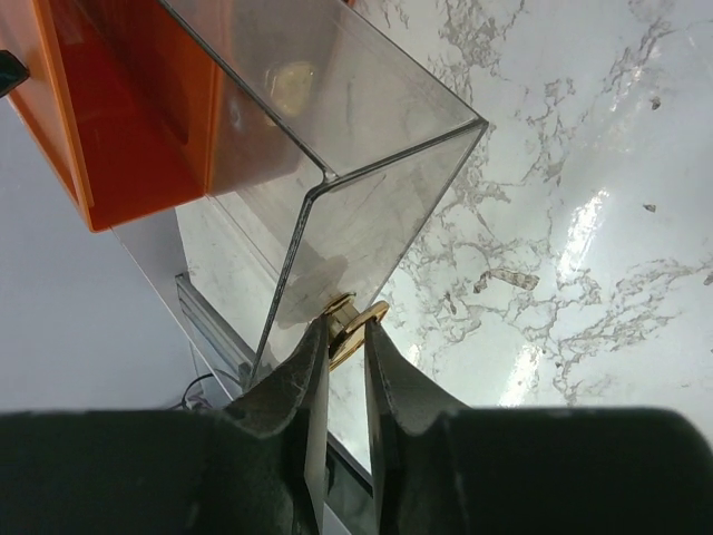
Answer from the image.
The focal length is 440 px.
1. Depth estimate for the spot at pixel (154,402), please. I need it in metres.
Approximately 0.830 meters
2. Is the spot at pixel (630,453) nearer the camera than the spot at pixel (667,200) is? Reply YES or NO.
YES
3. What depth would a depth sensor at the camera report for the spot at pixel (515,314), in metres?
Approximately 0.230 meters
4. farther from camera: the spot at pixel (682,227) or the spot at pixel (576,367)?
The spot at pixel (576,367)
5. How far is the spot at pixel (630,453) located from the spot at pixel (555,309), in metres?
Approximately 0.195 meters
6. Find the depth of the spot at pixel (555,309). I need it in metres.
Approximately 0.211 meters
